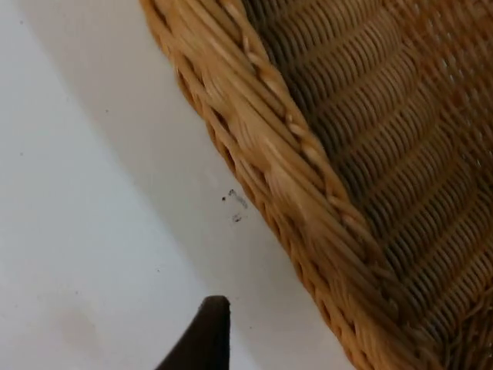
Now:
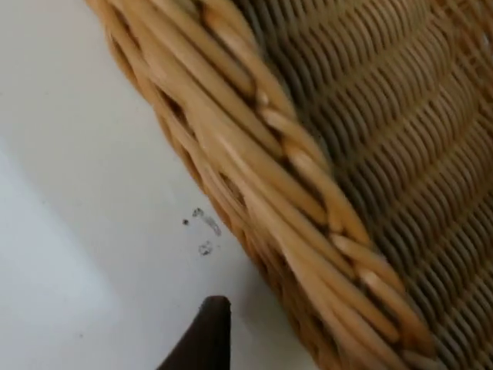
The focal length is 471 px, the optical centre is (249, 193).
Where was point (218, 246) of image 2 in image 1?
[245, 216]
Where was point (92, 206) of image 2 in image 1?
[163, 185]
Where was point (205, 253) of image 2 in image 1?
[236, 220]
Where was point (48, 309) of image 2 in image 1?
[139, 252]
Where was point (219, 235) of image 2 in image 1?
[246, 208]
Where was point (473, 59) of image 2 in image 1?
[435, 78]
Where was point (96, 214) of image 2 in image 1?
[166, 191]
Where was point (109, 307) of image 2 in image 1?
[176, 253]
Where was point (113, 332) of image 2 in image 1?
[178, 270]
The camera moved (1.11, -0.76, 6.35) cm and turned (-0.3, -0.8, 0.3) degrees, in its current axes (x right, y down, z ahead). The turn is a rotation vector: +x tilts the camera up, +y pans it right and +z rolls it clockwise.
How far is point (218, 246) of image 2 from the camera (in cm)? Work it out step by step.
Match in image 1: (245, 216)
Lens distortion: small
With the camera's turn undone = (245, 216) rotated by (0.3, 0.8, -0.3) degrees = (252, 214)
Parallax in x = 252 - 218 = 34 px
Pixels from centre = 252 - 249 = 3 px
Depth = (focal length * move right - pixels from centre * move ahead) / parallax = (471 * 1.11 - 3 * 6.35) / 34 = (522.81 - 19.05) / 34 = 503.76 / 34 = 14.8 cm
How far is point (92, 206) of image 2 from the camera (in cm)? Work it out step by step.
Match in image 1: (163, 185)
Lens distortion: small
With the camera's turn undone = (163, 185) rotated by (0.3, 0.8, -0.3) degrees = (170, 183)
Parallax in x = 170 - 92 = 78 px
Pixels from centre = 170 - 249 = -79 px
Depth = (focal length * move right - pixels from centre * move ahead) / parallax = (471 * 1.11 - (-79) * 6.35) / 78 = (522.81 - (-501.65)) / 78 = 1024.46 / 78 = 13.1 cm
